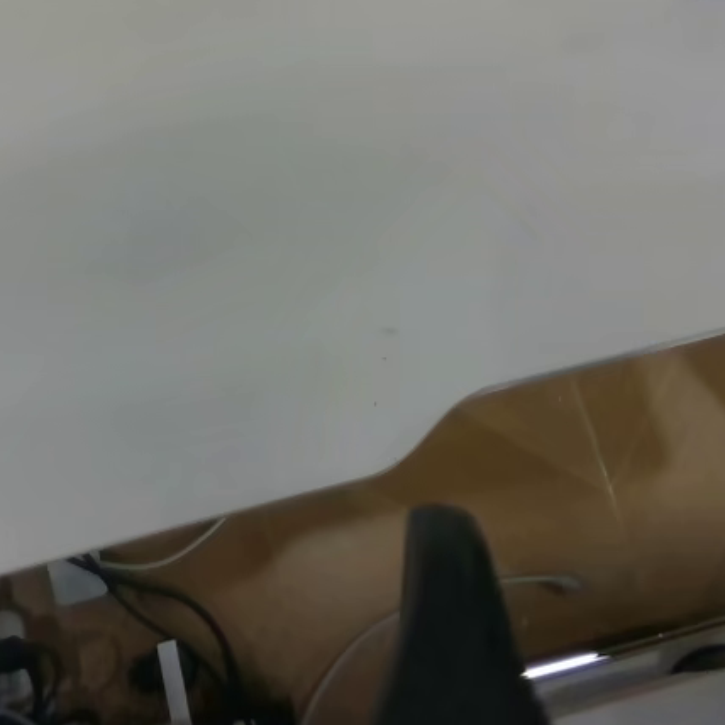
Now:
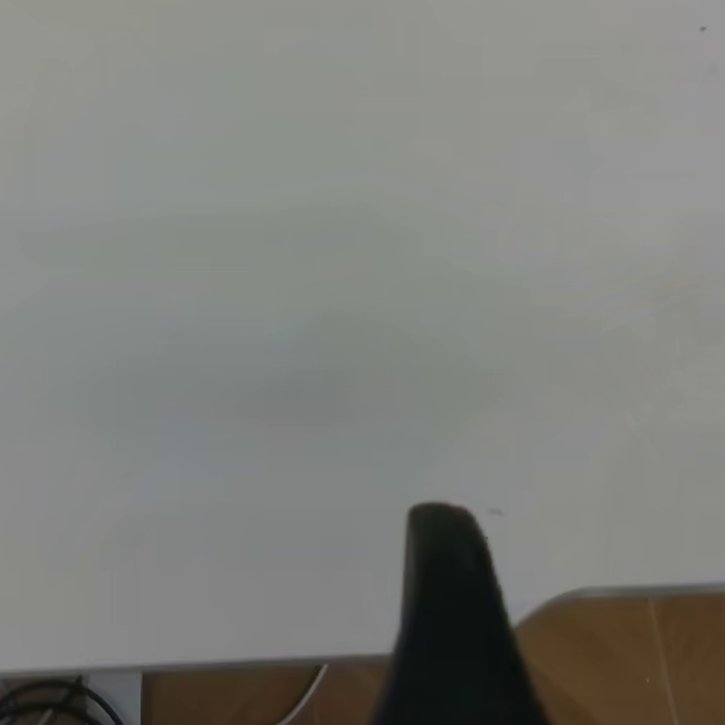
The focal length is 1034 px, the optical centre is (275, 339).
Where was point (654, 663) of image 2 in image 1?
[564, 380]
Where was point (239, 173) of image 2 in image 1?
[57, 8]
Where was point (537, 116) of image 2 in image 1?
out of view
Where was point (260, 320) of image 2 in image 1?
[115, 175]
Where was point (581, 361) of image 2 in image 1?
[455, 155]
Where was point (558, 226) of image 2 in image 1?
[411, 8]
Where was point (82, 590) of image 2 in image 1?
out of view
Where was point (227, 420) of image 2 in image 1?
[104, 291]
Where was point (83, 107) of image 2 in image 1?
out of view
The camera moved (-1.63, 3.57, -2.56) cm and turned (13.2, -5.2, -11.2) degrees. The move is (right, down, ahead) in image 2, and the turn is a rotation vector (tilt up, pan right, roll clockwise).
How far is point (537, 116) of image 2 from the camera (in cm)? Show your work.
In image 1: out of view, so can't triangulate
Depth by eye ~ 56.2 cm
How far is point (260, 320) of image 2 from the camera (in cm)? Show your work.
In image 1: (115, 175)
Lens distortion: small
Without the rotation = (115, 175) rotated by (-13.2, 5.2, 11.2) degrees = (222, 395)
Parallax in y = 395 - 320 = 75 px
Pixels from centre = 395 - 339 = 56 px
Depth = (focal length * move down - pixels from centre * move ahead) / parallax = (1034 * 3.57 - 56 * (-2.56)) / 75 = (3691.38 - (-143.36)) / 75 = 3834.74 / 75 = 51.1 cm
